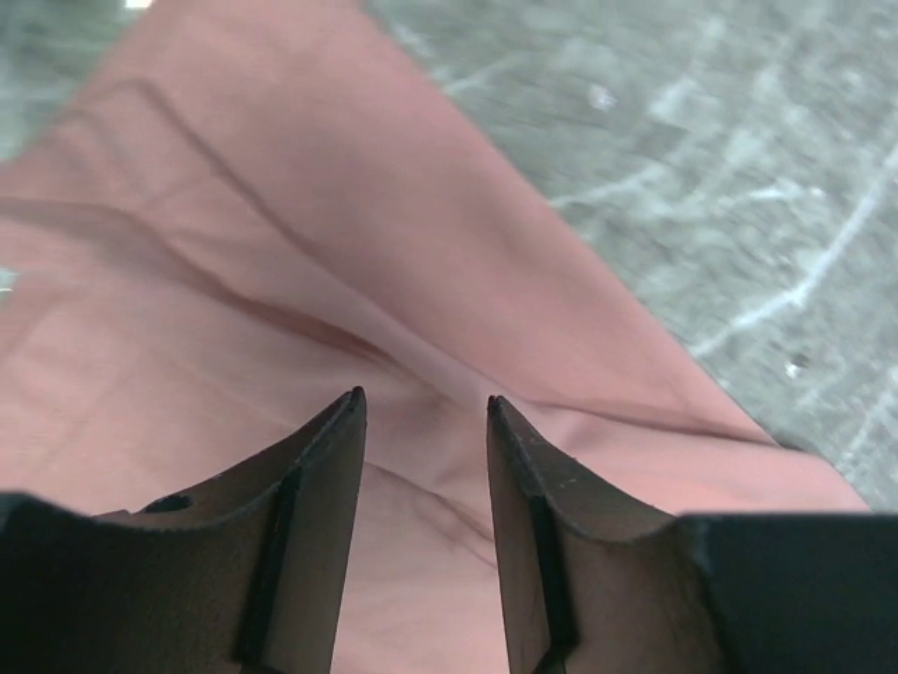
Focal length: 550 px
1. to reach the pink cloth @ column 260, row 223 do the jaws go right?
nope
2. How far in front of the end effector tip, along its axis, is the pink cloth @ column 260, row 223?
1.8 inches
